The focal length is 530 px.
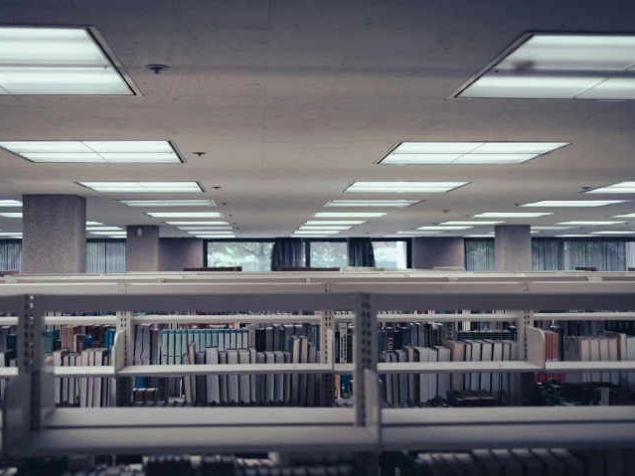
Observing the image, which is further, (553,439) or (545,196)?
(545,196)

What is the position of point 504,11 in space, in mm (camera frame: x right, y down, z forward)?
(759, -922, 2183)

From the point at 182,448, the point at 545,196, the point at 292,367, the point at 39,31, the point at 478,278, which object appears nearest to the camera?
the point at 182,448

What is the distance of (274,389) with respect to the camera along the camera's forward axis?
309 centimetres

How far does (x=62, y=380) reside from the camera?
321cm

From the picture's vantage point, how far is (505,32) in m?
2.38

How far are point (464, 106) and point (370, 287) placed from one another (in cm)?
146

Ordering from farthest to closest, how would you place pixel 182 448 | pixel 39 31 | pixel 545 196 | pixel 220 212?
pixel 220 212 → pixel 545 196 → pixel 39 31 → pixel 182 448

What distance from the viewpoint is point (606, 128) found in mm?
4130

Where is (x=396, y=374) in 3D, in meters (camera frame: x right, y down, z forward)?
(0.46, 0.79, 3.11)

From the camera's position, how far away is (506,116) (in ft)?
12.3

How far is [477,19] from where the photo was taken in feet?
7.38

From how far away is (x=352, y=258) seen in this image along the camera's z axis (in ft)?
68.5

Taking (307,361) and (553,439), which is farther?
(307,361)

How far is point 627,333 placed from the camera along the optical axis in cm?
413

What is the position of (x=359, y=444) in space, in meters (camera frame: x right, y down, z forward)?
(0.11, 0.56, 1.45)

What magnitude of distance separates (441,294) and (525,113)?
262 cm

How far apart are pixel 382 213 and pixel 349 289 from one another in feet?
25.8

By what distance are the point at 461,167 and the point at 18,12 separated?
4567 mm

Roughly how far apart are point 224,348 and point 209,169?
2810mm

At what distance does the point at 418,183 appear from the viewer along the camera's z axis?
23.1ft

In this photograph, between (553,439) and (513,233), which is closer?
(553,439)

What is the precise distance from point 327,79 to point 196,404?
200 centimetres
